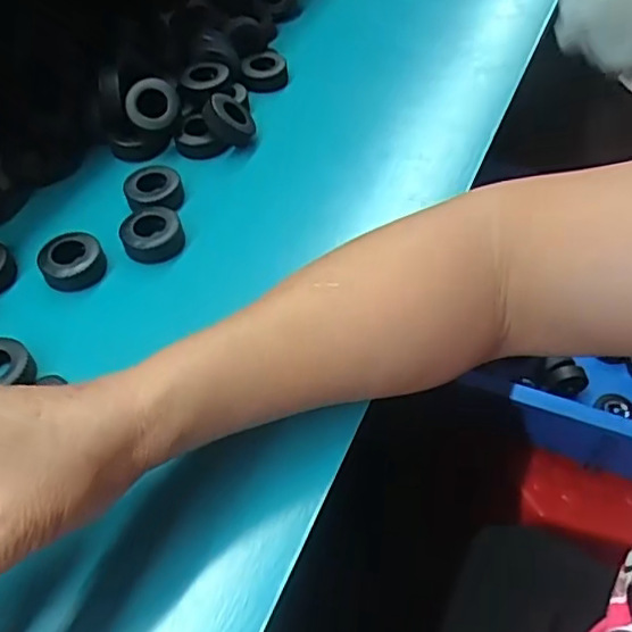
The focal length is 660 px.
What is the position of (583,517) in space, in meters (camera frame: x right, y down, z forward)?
(0.236, 0.178, 0.579)

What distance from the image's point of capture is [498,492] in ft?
2.016

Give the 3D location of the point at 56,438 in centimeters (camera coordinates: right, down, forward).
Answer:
(-9.3, 4.4, 23.4)

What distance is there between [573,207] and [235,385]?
16.8 cm

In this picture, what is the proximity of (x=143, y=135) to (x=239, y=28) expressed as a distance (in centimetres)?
15.1

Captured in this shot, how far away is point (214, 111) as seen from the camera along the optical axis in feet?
1.593

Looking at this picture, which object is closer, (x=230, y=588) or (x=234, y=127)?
(x=230, y=588)

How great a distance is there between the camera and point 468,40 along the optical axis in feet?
2.273

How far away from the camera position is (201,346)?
278 millimetres

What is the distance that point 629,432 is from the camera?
52.3 centimetres

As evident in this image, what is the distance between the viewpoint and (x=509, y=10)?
68.8 cm

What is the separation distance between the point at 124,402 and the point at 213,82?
343 mm

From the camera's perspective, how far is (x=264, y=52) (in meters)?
0.572

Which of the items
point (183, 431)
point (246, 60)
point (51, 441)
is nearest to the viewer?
point (51, 441)

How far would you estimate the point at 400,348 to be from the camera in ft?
0.994

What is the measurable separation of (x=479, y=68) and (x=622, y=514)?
19.55 inches

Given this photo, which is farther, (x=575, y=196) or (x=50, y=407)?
(x=575, y=196)

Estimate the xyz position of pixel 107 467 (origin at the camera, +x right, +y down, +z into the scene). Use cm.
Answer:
(-7.7, 5.6, 24.3)

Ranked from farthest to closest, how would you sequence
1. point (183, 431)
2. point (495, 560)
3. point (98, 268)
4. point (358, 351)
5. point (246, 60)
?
point (246, 60) > point (495, 560) > point (98, 268) > point (358, 351) > point (183, 431)

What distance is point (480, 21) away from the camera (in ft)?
2.208

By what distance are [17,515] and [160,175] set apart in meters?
0.290

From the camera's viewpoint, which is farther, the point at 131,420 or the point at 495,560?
the point at 495,560

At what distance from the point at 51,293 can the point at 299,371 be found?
0.212m
